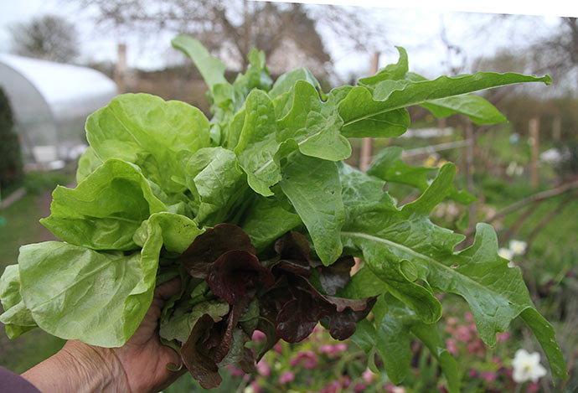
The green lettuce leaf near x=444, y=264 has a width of 9.0 cm.
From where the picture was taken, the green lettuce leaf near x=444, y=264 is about 48.6 cm away.
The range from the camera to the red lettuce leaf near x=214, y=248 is 47.7 cm.
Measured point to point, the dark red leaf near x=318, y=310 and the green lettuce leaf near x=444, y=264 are 11.1 cm apart.
